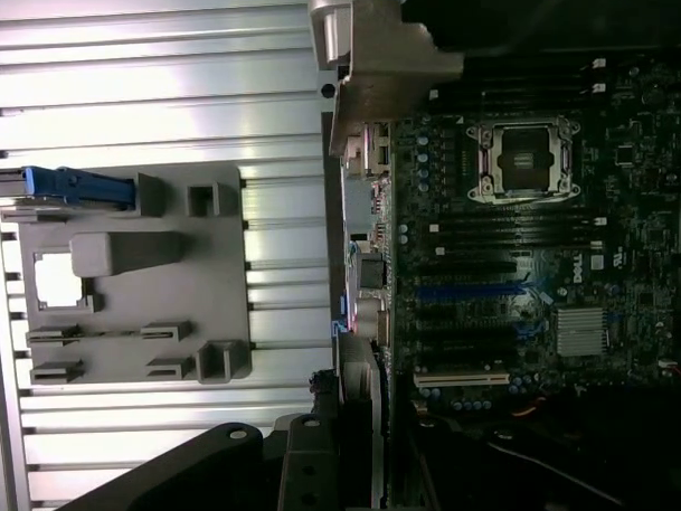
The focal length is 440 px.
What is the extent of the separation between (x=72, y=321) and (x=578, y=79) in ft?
1.715

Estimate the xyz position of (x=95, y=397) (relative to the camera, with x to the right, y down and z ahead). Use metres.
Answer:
(-0.249, 0.144, 0.439)

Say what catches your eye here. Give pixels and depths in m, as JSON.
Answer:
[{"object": "gpu", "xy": [365, 391], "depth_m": 0.131}, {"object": "motherboard", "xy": [539, 214], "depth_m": 0.399}]

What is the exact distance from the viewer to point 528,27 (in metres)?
0.340

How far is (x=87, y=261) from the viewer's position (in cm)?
28.1

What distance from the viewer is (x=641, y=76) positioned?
1.288 feet

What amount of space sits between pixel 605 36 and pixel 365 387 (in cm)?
38.0

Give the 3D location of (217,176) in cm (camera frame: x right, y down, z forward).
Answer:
(-11.7, -7.5, 41.8)

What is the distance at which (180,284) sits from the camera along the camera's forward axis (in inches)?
16.69

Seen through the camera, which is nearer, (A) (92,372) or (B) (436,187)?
(B) (436,187)

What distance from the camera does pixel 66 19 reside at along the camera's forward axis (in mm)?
414

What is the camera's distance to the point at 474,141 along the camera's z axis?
1.301 feet

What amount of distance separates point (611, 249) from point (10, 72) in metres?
0.591

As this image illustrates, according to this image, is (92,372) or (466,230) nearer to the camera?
(466,230)

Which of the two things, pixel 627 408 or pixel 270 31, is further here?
pixel 270 31

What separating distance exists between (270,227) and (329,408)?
318 millimetres

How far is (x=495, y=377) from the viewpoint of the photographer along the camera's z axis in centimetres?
39.9

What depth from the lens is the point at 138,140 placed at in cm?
42.0
